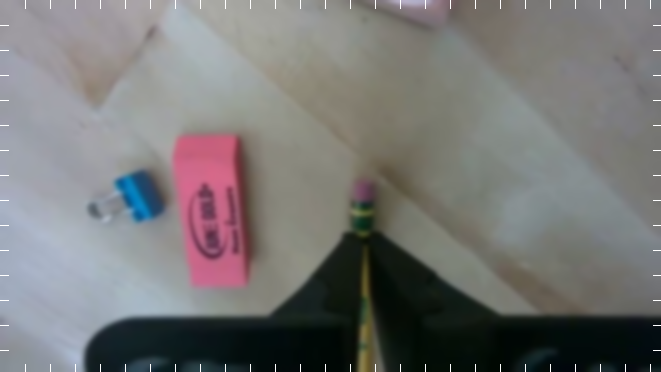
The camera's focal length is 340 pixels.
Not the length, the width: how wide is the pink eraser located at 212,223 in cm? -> 2.1 centimetres
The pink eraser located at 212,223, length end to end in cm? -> 4.9 centimetres
